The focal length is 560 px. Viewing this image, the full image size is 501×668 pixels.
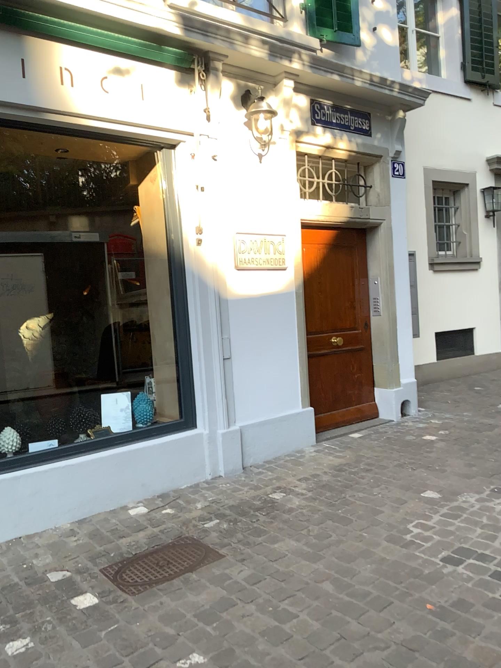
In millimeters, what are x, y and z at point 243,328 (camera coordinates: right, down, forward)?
(-49, 15, 4113)

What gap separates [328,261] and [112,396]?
215cm

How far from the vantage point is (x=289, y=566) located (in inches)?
108

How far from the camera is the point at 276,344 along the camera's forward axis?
4297 mm

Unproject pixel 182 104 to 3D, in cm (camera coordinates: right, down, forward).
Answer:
(-45, -150, 376)

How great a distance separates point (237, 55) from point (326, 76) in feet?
3.16

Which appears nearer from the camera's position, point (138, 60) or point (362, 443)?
point (138, 60)

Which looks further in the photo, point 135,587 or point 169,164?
point 169,164

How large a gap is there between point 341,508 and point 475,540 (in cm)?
80

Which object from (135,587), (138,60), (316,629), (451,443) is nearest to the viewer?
(316,629)

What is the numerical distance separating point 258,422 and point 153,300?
129 cm

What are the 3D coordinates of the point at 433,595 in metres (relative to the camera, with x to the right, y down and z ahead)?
(0.80, 1.16, 2.42)

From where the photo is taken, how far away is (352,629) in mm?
2209

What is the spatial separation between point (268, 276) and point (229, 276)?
0.35 meters

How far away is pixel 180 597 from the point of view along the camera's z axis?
253cm

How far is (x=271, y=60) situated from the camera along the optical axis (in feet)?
13.0

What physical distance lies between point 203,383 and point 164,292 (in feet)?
2.84

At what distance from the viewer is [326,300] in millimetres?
4883

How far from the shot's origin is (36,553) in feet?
9.98

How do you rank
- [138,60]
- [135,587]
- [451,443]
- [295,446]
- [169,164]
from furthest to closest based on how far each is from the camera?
[451,443]
[295,446]
[169,164]
[138,60]
[135,587]

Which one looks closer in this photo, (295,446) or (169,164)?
(169,164)

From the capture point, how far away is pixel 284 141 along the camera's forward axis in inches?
169

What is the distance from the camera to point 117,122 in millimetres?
3461
